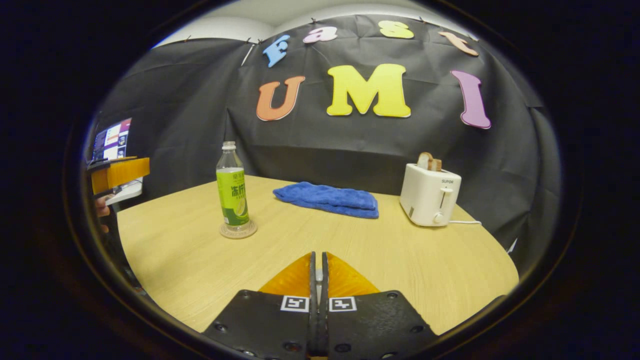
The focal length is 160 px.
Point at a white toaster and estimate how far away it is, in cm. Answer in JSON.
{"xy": [430, 186], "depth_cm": 33.2}
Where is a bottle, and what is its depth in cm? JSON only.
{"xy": [230, 170], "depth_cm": 27.5}
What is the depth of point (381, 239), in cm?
32.0
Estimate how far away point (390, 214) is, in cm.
45.2
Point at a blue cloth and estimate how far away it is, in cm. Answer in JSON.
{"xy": [347, 201], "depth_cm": 47.6}
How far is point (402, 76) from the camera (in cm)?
44.0
